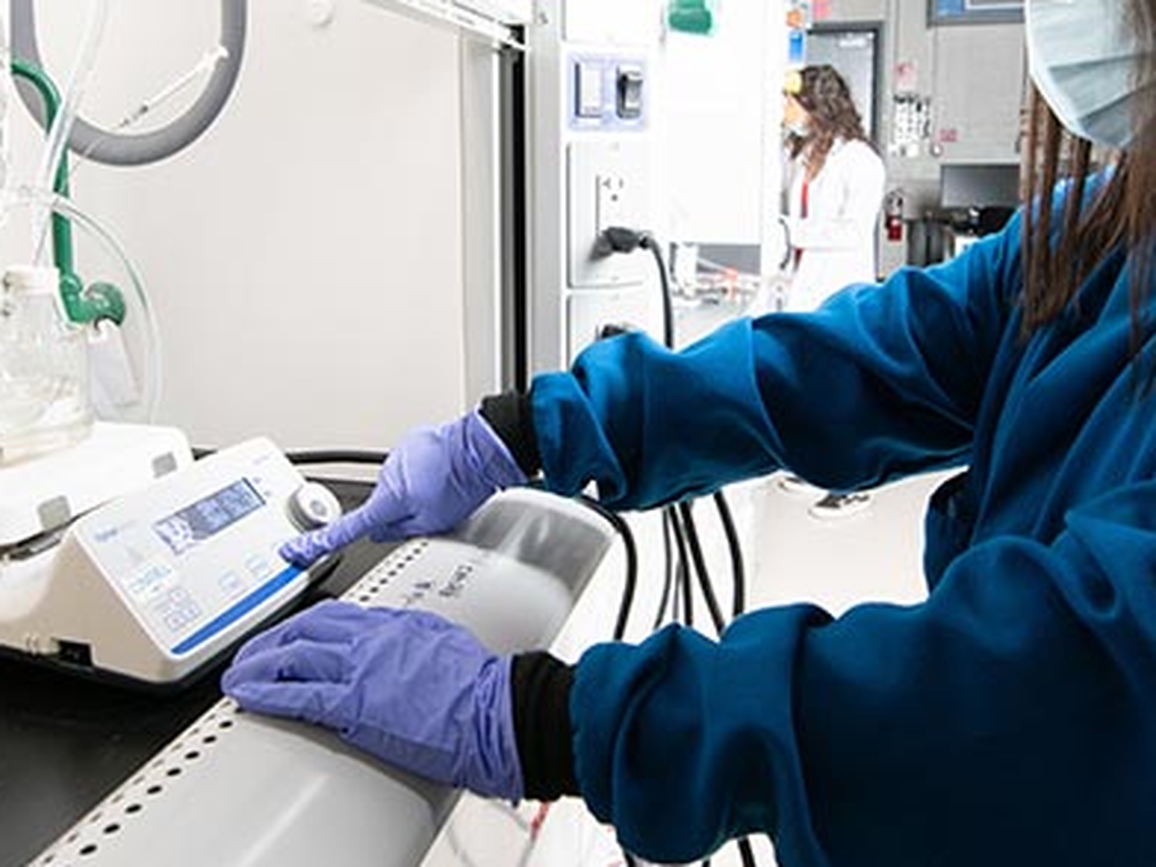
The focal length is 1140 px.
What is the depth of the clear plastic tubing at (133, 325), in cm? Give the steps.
Edge pixels: (72, 199), (156, 421)
Physical size ~ 26.3 cm
Apparent size = sqrt((156 - 72)**2 + (421 - 199)**2) = 237 px
Distance = focal length * physical size / apparent size = 1140 * 26.3 / 237 = 126.5 cm
